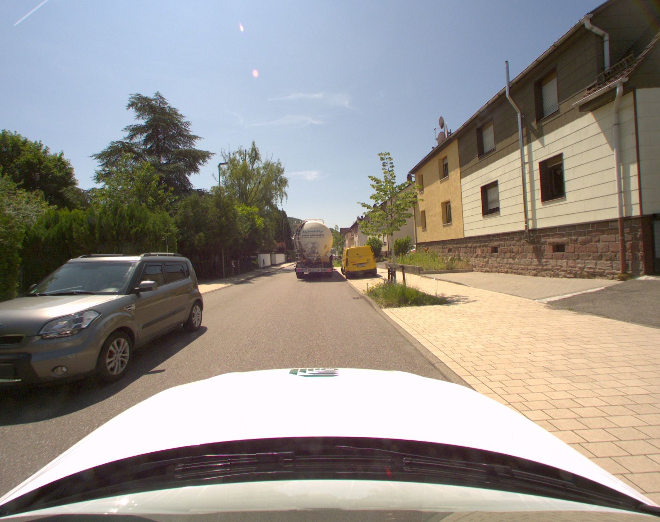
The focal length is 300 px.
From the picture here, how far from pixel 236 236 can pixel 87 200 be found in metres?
14.4

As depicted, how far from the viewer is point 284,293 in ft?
40.3

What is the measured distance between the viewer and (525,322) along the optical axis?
6.06 meters

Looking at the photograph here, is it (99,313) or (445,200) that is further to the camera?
(445,200)

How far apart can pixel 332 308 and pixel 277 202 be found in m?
33.0

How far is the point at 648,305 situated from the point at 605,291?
4.95 ft

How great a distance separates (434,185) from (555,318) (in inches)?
630

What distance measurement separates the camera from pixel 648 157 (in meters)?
8.00

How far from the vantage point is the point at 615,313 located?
248 inches

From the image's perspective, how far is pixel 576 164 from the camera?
974 centimetres

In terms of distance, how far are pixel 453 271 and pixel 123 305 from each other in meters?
15.8

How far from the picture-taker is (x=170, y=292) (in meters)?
5.11

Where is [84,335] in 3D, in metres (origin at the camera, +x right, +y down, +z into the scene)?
(-2.99, 0.89, 3.48)

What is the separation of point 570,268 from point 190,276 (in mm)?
11581

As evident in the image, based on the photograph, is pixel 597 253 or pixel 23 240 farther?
pixel 597 253

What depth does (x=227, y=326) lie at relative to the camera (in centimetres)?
663

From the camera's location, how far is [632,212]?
823 centimetres

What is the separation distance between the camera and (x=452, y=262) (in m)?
17.6

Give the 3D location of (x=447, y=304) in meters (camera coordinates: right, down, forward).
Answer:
(3.10, 1.14, 8.30)

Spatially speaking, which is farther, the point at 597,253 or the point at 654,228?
the point at 597,253

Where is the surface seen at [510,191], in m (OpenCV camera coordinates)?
(7.41, -2.88, 12.98)

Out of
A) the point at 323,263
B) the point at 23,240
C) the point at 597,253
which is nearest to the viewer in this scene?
the point at 23,240

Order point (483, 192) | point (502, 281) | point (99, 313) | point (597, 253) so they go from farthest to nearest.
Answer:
point (483, 192) → point (502, 281) → point (597, 253) → point (99, 313)
